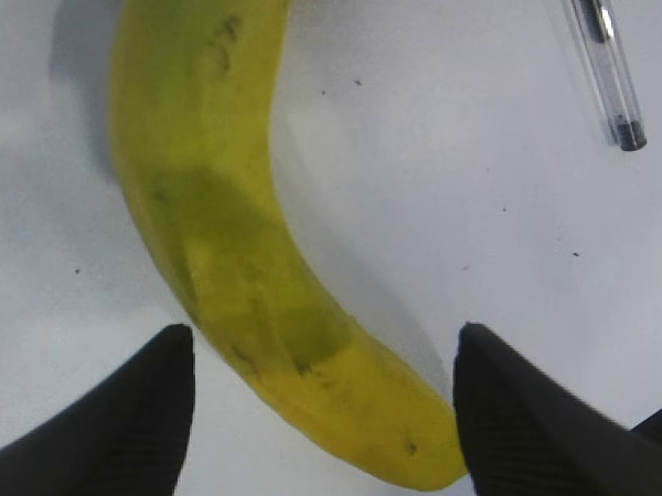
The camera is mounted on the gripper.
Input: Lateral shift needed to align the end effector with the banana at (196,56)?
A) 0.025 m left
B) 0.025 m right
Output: A
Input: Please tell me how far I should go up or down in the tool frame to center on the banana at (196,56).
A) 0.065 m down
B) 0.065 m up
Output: B
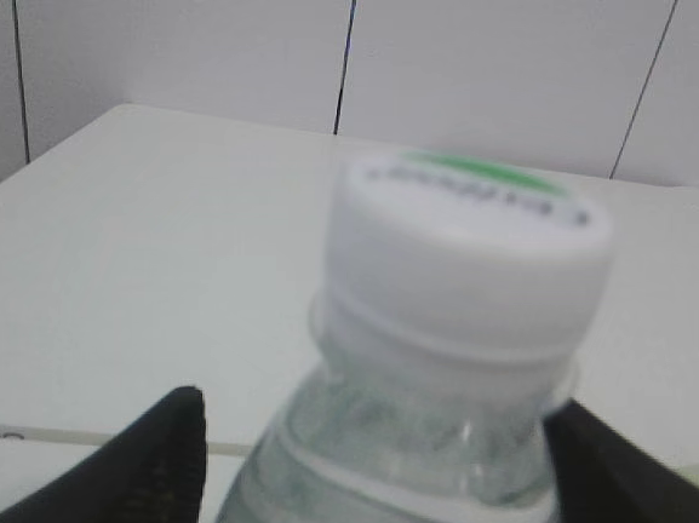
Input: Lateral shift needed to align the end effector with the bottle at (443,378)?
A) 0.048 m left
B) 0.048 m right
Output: B
